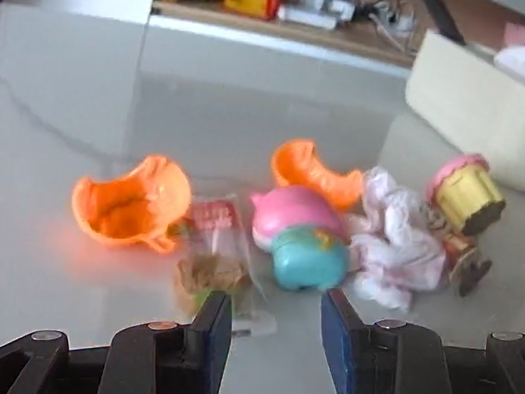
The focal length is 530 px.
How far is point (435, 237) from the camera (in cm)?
28.7
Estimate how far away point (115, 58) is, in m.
0.499
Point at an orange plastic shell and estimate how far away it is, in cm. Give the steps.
Location: (131, 208)
Endpoints: (73, 192), (189, 207)
Size in the image = sqrt((189 - 73)**2 + (207 - 192)**2) = 117 px
Physical size ~ 5.6 cm
Depth = focal length * physical size / size in the image = 530 * 5.6 / 117 = 25.4 cm
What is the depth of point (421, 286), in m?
0.281
